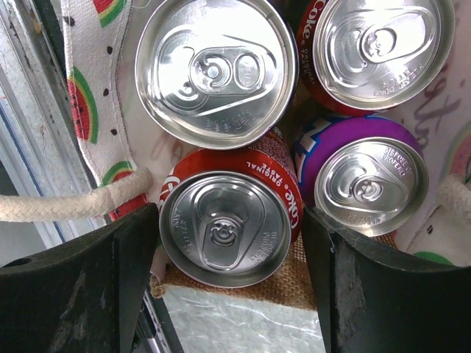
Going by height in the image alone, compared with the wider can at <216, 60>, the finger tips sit lower.
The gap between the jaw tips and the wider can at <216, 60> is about 77 mm.
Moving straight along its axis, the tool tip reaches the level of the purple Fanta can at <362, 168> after 6 mm.
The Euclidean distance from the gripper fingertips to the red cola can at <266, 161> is 39 mm.
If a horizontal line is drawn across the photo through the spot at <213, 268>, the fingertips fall above it.
